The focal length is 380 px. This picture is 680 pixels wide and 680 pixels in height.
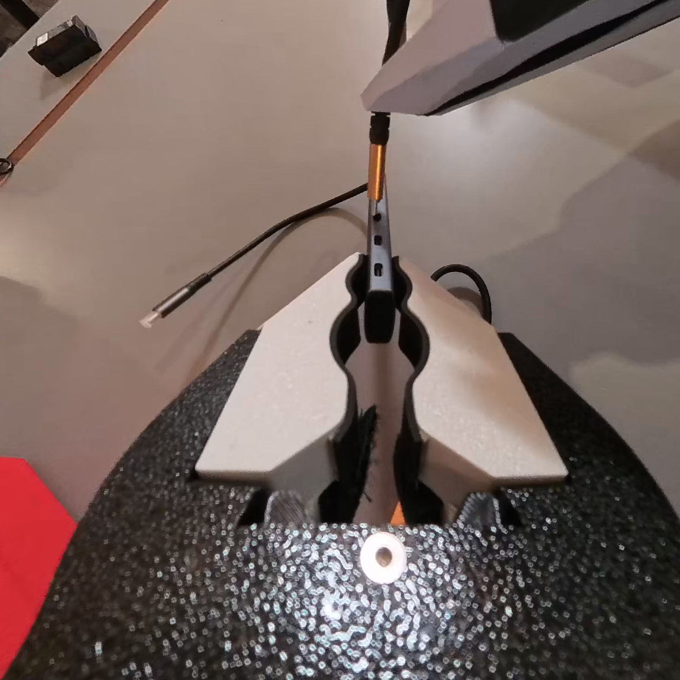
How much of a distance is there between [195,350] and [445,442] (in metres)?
0.22

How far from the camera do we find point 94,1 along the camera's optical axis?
0.43 meters

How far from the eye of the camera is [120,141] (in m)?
0.34

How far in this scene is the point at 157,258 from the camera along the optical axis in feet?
0.95

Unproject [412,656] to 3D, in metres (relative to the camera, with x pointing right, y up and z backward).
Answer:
(0.009, -0.035, -0.045)

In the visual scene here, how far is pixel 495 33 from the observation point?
0.07 meters

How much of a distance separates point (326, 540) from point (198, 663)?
1.8 centimetres

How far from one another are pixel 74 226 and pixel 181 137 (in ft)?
0.37

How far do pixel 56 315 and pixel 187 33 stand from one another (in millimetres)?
298

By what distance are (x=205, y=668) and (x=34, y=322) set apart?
340mm

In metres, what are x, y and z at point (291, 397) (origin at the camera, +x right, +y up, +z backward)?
(-0.009, -0.011, -0.081)

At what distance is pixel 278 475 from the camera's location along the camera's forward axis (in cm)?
6.8

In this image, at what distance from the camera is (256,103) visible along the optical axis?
30.4cm

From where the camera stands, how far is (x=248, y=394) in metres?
0.08

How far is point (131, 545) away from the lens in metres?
0.06

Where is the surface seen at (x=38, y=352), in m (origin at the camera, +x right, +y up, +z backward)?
(-0.213, -0.005, -0.298)

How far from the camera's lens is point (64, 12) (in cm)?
44.1
